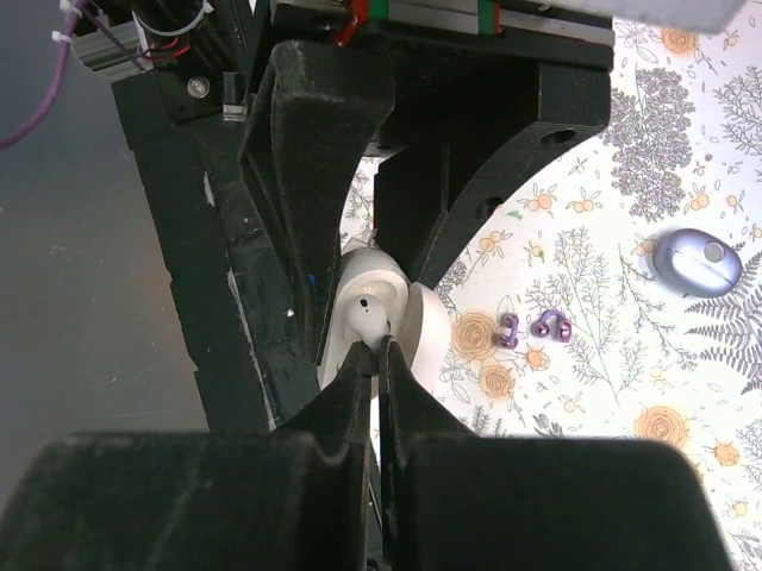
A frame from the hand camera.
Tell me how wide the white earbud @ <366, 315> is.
1.5 cm
